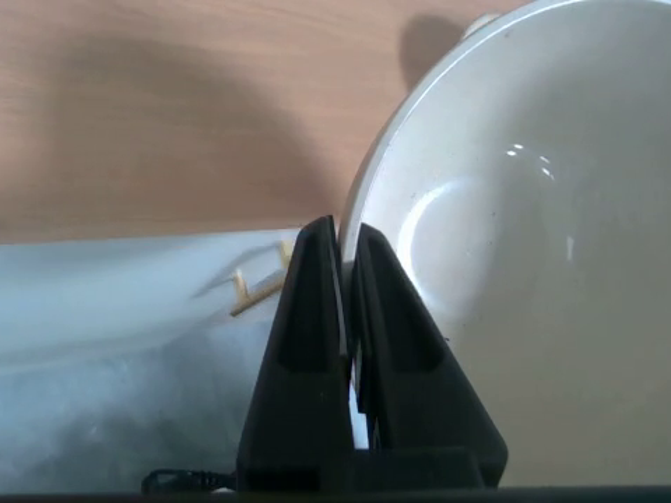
Give the depth of the bowl at pixel (561, 266) relative to the camera.
Answer:
16.9 cm
How far is the point at (599, 425) from me, looking through this camera?
Answer:
15.2 cm
What's the depth to the point at (463, 169)?
Answer:
15.6 cm
Give the depth of the point at (161, 352) relative to the camera.
Answer:
89.9 cm
Does the point at (20, 141) lie farther from the camera than the point at (332, 190)?
Answer:
No
Is the point at (480, 245) more than 32 cm from where the picture was taken?
Answer:
No
